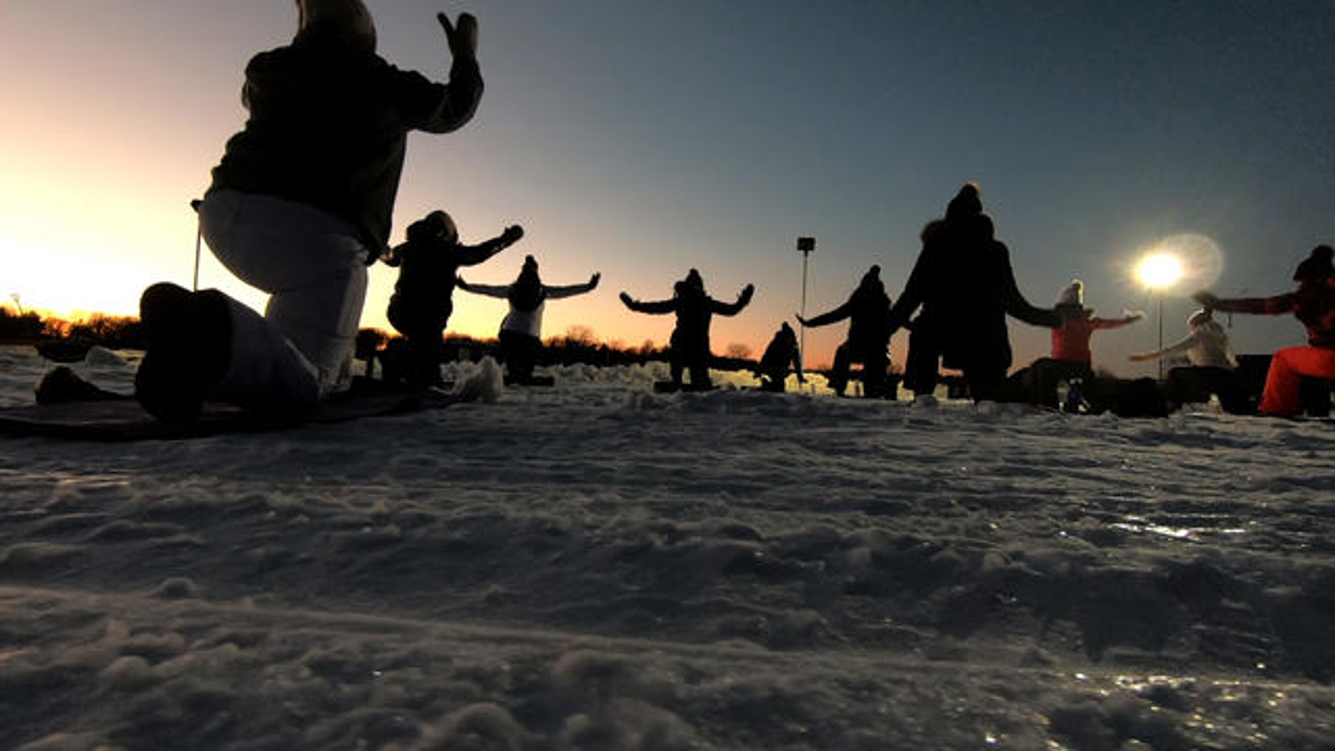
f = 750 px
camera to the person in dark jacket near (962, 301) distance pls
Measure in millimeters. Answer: That's 3820 mm.
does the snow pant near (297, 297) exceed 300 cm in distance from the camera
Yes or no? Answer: no
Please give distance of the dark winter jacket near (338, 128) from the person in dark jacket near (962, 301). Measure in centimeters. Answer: roughly 299.7 cm
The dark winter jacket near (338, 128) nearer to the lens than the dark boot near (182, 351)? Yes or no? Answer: no
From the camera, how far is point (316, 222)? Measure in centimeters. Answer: Somewhere near 200.5 cm.
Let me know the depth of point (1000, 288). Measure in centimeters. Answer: Point (1000, 288) sits about 379.1 cm away.
